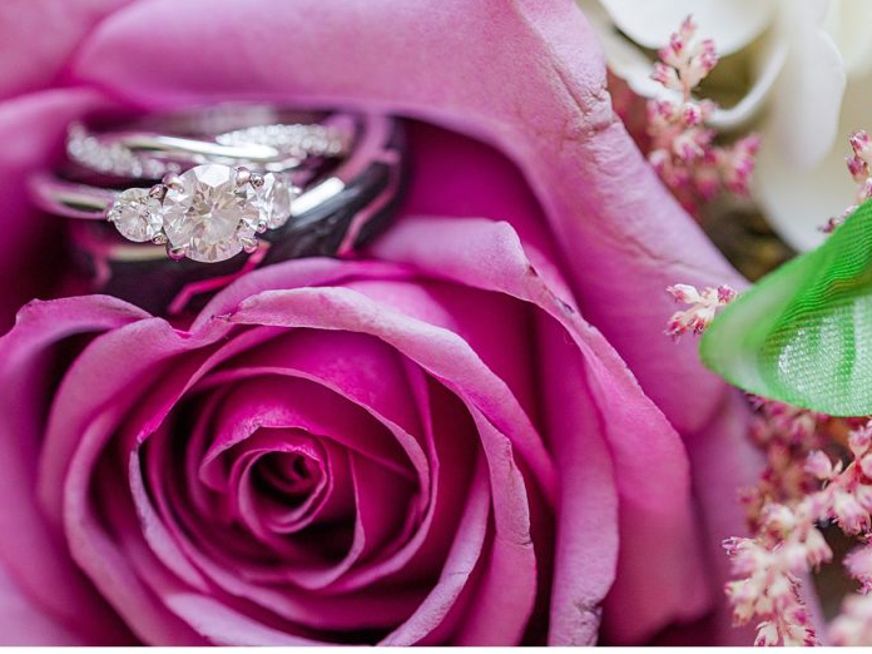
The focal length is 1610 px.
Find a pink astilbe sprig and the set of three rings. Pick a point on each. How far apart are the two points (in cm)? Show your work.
Pink astilbe sprig: at (690, 127), depth ~ 10.4 cm
Set of three rings: at (219, 192), depth ~ 9.9 cm
Difference in the image plane ~ 3.1 cm
Depth difference = 10.4 - 9.9 = 0.5 cm
Distance = sqrt(difference in the image plane**2 + depth difference**2) = sqrt(3.1**2 + 0.5**2) = 3.1 cm
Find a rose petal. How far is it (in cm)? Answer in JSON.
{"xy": [461, 83], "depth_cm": 10.2}
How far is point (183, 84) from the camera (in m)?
0.114
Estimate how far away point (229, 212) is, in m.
0.099
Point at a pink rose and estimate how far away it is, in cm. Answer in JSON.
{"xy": [300, 370], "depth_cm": 9.8}
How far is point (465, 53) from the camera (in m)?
0.100
